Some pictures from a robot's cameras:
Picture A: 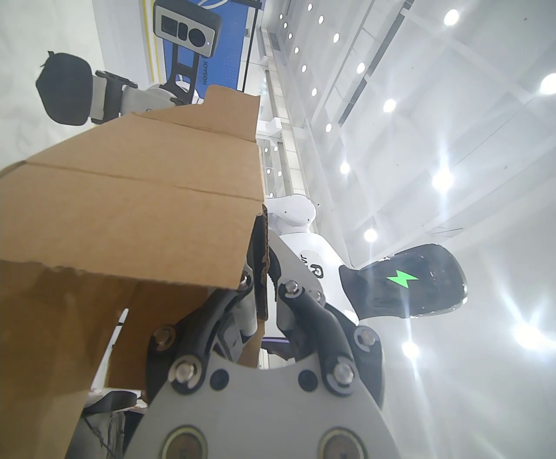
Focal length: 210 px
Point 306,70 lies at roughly 5.82 meters from the camera.
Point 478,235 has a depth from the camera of 3.36 meters.
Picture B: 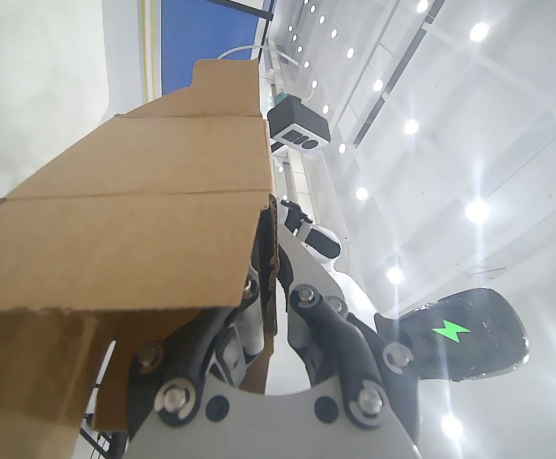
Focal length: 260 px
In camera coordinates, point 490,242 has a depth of 3.89 meters.
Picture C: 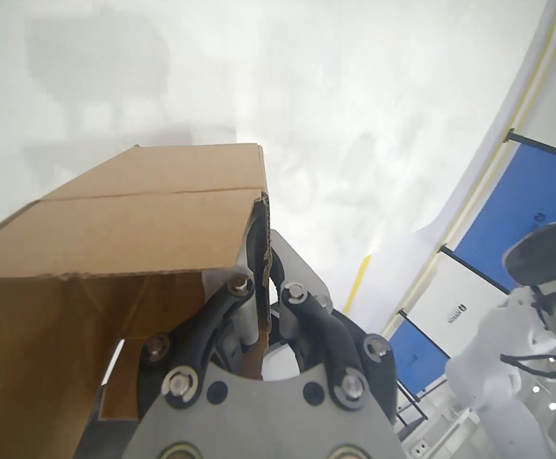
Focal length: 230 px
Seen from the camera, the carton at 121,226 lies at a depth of 0.07 meters.
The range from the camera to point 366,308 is 2.84 meters.
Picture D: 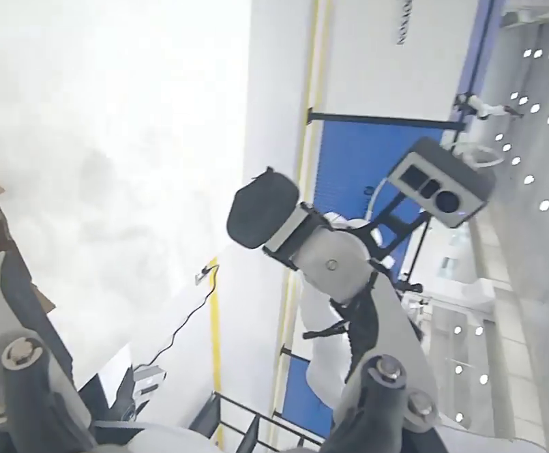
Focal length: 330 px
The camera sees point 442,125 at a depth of 2.78 meters.
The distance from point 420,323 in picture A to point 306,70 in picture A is 6.95 meters.
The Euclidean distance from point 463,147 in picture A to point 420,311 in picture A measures 4.64 meters.
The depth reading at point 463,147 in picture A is 3.43 meters.
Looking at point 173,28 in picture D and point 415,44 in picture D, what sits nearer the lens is point 173,28 in picture D.
